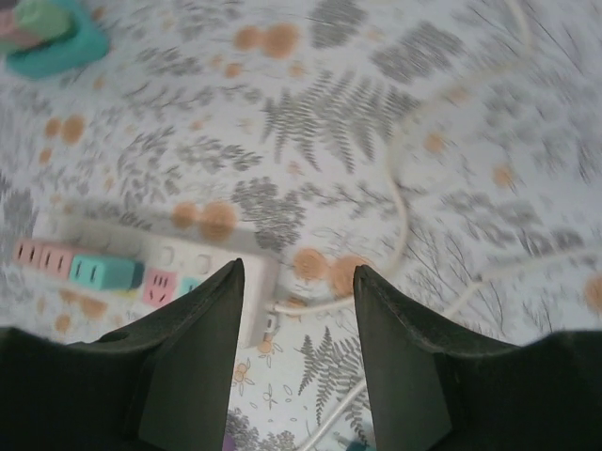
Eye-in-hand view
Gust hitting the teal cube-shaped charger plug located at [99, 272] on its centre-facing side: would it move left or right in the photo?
left
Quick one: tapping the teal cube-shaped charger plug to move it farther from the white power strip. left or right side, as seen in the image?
right
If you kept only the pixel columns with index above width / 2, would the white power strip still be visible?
no
